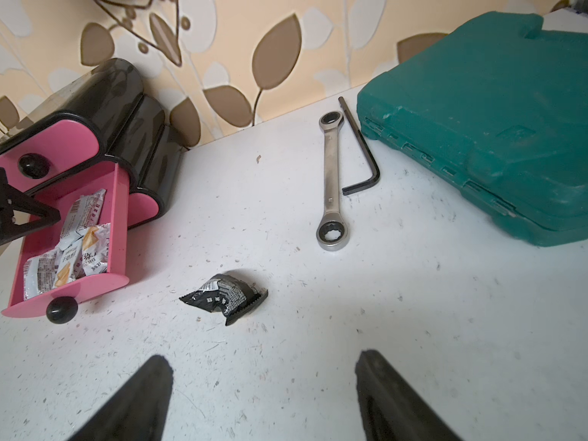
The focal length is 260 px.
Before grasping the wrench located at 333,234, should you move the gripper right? yes
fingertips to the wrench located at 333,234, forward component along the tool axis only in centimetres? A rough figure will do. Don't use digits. eighteen centimetres
